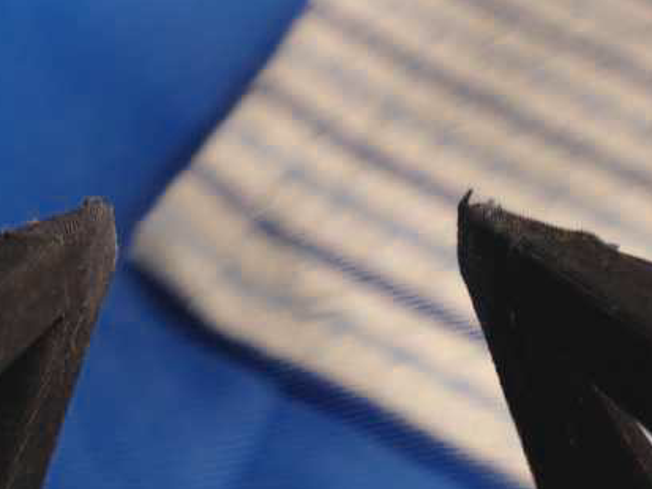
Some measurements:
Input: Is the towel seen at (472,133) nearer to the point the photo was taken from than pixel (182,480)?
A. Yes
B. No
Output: B
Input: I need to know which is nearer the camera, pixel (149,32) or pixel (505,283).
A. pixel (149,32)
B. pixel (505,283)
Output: B
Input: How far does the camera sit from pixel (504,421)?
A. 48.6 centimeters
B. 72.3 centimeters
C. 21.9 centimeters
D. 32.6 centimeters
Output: C
